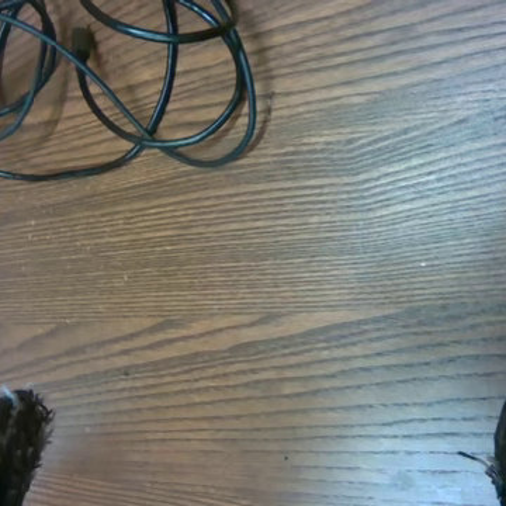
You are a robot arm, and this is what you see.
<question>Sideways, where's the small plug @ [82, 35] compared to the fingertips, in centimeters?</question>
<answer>left: 13.4</answer>
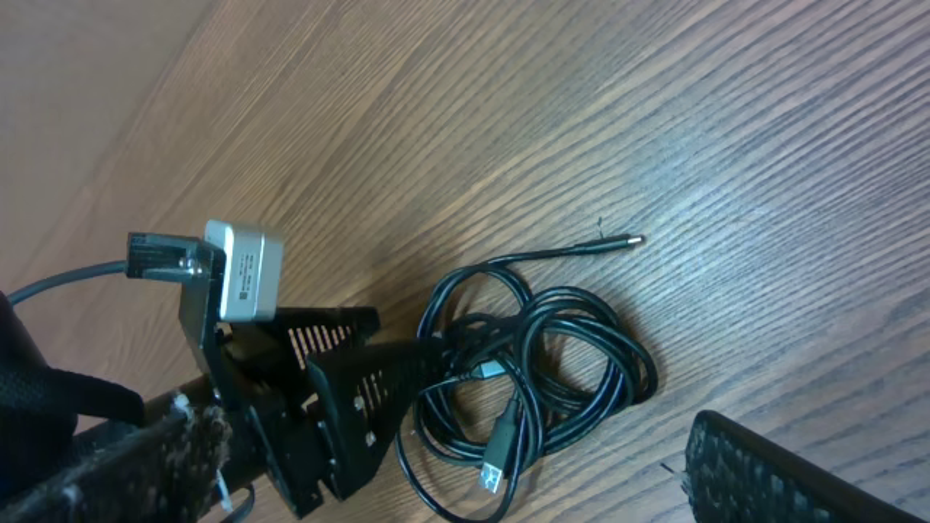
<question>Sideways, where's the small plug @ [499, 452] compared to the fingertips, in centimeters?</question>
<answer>right: 2.0</answer>
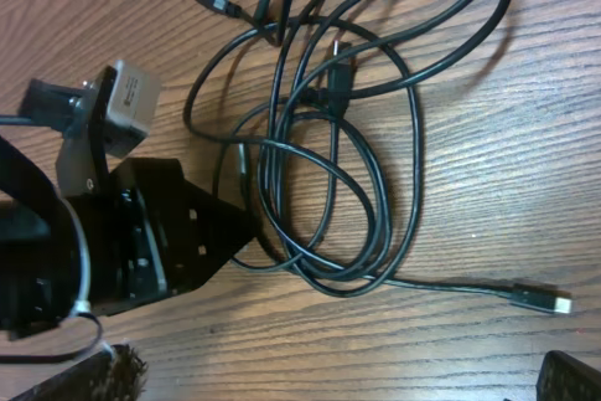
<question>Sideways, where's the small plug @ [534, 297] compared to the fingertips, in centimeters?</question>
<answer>right: 10.2</answer>
